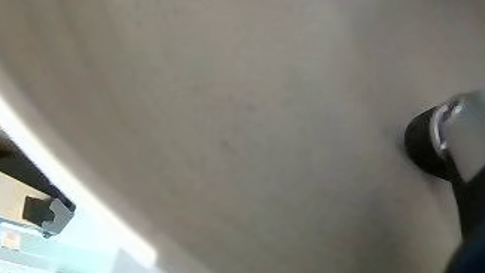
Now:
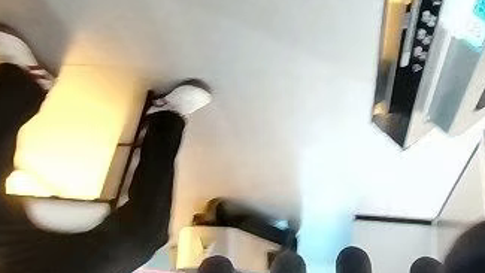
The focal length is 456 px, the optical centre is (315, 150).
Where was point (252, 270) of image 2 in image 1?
[6, 217]
